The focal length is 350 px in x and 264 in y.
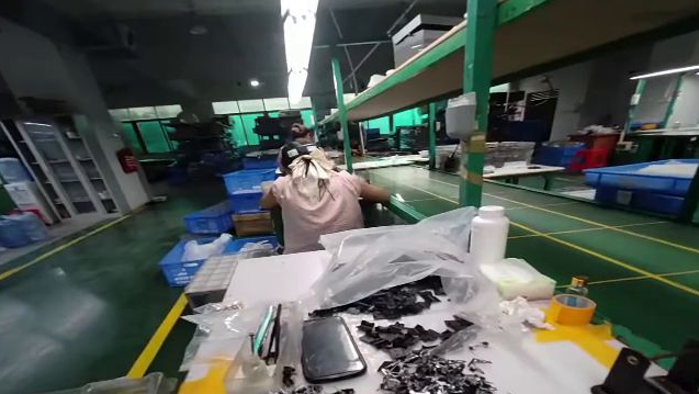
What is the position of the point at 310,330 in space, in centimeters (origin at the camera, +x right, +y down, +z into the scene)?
(-6.7, 30.3, 54.5)

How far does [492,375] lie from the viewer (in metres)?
0.37

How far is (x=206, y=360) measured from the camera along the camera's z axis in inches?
17.42

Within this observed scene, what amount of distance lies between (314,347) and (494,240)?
430 mm

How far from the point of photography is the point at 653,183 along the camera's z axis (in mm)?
1224

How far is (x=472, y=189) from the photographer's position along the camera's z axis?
0.87 metres

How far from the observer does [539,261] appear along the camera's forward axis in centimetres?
104.4

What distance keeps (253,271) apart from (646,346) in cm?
76.6

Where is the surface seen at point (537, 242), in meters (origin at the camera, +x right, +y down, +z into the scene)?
(0.572, 0.188, 1.065)

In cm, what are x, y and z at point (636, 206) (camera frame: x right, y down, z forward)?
(98.5, 5.6, 125.5)

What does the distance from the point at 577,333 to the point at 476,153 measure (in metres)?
0.54

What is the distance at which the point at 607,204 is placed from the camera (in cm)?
133.0

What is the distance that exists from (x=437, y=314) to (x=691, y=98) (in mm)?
7477

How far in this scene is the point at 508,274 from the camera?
0.62m

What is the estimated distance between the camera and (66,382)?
1.28 metres

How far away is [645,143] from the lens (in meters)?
5.75
